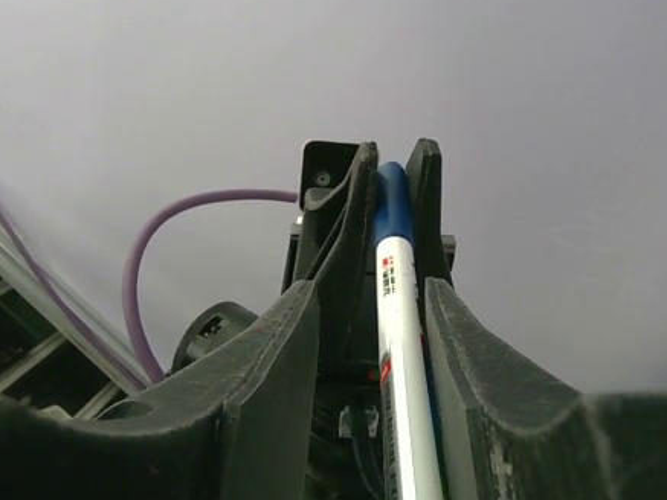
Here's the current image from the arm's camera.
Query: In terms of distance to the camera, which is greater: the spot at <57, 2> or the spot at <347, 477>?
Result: the spot at <57, 2>
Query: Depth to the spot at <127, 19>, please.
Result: 689mm
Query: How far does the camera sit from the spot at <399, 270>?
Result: 156mm
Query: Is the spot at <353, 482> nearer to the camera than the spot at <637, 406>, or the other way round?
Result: the spot at <637, 406>
